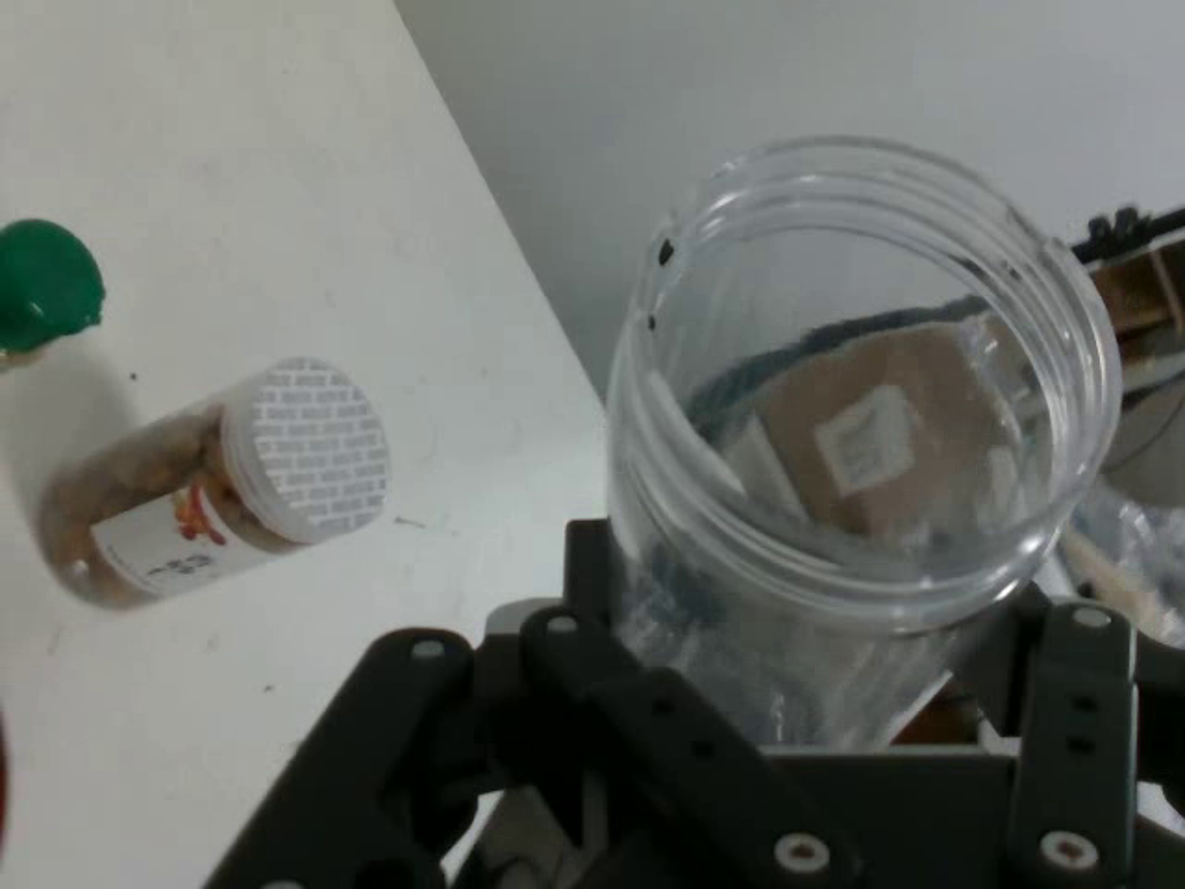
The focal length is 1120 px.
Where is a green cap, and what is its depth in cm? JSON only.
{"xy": [43, 280], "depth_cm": 33.5}
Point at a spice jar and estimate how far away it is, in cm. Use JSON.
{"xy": [223, 491], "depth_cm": 37.3}
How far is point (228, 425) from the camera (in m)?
0.371
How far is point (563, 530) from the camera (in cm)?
72.7
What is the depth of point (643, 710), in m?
0.114
